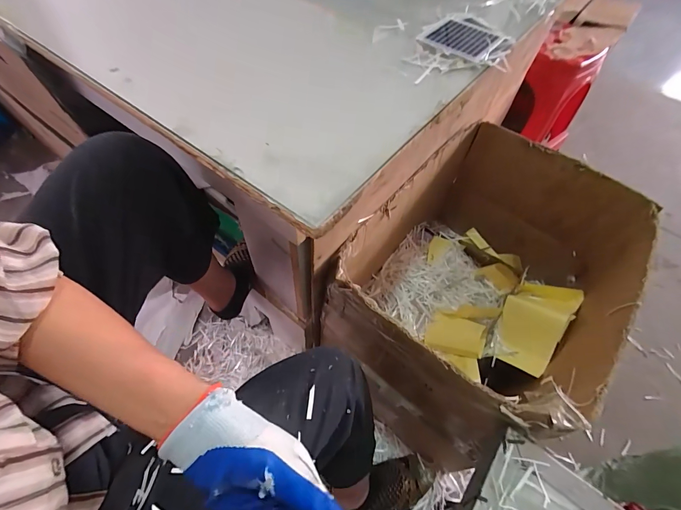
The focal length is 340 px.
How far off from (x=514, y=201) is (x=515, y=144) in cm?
16.3

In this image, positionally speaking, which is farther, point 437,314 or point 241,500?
point 437,314

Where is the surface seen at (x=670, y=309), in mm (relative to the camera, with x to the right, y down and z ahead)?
(1119, 186, 1167)

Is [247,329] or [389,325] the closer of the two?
[389,325]

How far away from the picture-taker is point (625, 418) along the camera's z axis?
977 millimetres

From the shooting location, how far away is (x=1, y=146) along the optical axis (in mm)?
1417

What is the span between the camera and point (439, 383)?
52.3 centimetres

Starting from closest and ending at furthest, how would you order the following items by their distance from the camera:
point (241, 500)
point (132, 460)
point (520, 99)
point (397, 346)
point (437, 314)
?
point (241, 500), point (132, 460), point (397, 346), point (437, 314), point (520, 99)

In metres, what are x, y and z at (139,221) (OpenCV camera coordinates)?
(-0.230, -0.038, 0.393)

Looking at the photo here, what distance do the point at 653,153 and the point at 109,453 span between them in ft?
6.682

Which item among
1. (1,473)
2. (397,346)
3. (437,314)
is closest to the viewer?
(1,473)

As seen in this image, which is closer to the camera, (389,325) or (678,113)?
(389,325)

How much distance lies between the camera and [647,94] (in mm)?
1448

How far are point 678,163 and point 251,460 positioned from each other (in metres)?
1.963

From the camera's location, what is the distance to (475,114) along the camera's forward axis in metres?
0.821

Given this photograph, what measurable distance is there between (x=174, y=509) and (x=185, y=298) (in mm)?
874

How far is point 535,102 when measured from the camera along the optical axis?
1.256 m

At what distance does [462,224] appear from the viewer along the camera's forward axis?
3.304ft

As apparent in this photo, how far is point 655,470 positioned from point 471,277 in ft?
1.722

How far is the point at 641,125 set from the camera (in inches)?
58.21

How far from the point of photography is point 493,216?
933 mm

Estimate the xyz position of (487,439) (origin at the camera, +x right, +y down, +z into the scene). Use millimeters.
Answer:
(238, 298, 557)

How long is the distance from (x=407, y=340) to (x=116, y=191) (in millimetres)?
407
